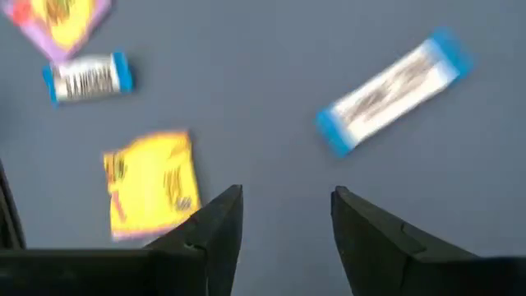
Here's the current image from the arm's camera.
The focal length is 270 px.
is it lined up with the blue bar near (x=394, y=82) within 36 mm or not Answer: nope
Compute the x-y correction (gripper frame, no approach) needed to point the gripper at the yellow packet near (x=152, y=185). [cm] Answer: It's 10 cm left and 4 cm down.
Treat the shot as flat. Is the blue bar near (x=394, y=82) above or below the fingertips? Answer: In the shot, the blue bar near (x=394, y=82) is above the fingertips.
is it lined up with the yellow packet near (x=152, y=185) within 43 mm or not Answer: nope
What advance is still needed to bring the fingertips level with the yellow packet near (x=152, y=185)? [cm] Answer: Close to 8 cm.
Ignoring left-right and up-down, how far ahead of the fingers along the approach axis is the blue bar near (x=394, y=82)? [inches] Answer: About 3 in along the axis.
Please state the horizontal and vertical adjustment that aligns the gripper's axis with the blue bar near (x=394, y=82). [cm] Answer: It's 7 cm right and 4 cm up in the gripper's frame.
